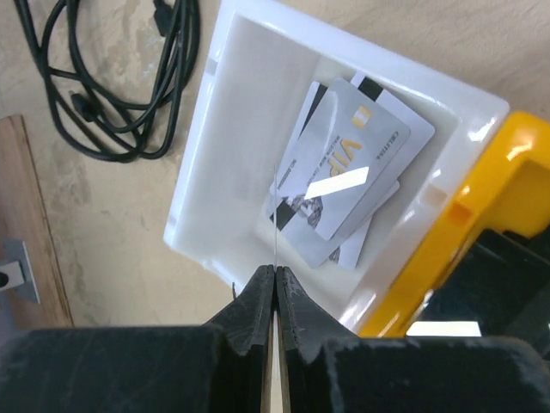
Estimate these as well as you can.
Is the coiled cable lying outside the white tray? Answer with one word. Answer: Yes
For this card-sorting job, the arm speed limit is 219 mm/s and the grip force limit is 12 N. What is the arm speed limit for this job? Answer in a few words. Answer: 219 mm/s
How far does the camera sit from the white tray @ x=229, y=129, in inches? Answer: 8 inches from the camera.
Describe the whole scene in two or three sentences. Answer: A white plastic tray holding a loose pile of cards sits on a beige surface, with a yellow bin containing dark items beside it. A coiled black cable lies at the upper left, and a piece of brown wood with a metal fitting is at the left edge. The dark gripper reaches in from the bottom of the view.
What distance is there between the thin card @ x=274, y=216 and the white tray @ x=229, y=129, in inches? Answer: My estimate is 3 inches.
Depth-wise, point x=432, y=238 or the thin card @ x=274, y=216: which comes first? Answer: Point x=432, y=238 is the nearer one.
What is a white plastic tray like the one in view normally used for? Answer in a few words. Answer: Holding small items
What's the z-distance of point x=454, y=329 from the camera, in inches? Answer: It's 8 inches away.
